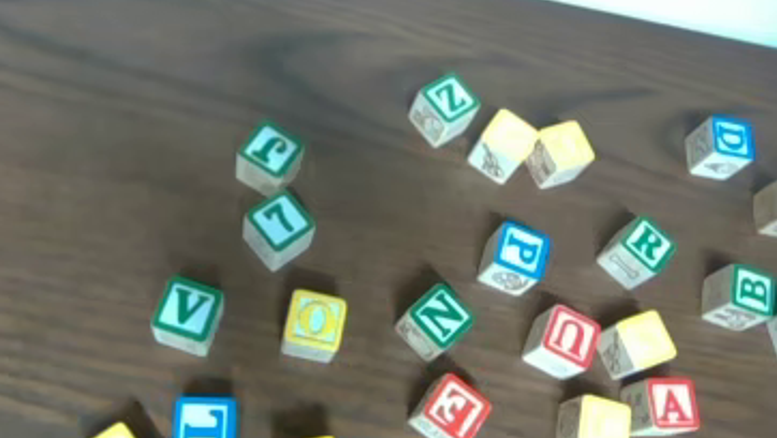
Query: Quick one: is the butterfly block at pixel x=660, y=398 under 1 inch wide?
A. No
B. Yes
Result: A
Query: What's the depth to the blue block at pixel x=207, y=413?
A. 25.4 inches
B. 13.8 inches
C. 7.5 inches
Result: B
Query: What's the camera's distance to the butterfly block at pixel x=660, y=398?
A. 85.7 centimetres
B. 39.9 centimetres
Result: B
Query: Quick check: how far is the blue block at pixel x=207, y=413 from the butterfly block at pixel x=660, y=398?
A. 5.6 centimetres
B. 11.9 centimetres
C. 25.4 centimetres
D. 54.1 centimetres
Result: C
